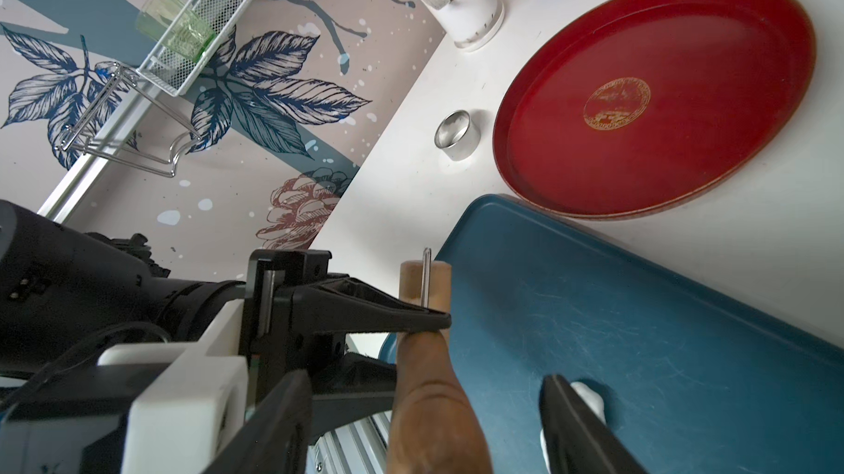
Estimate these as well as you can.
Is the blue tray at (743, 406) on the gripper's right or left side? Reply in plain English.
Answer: It's right for the blue tray at (743, 406).
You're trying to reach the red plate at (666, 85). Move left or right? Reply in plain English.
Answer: Going by the photo, right.
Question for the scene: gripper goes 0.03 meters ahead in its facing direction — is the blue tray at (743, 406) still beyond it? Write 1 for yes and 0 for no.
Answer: 1
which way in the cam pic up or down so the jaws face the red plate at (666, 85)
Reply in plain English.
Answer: It has to go up to point at the red plate at (666, 85).
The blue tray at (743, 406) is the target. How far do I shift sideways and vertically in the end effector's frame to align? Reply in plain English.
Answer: Aligning the claw with the blue tray at (743, 406) in the gripper's frame takes 0.200 meters to the right and 0.114 meters down.
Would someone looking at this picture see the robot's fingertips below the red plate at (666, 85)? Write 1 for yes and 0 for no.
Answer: 1.
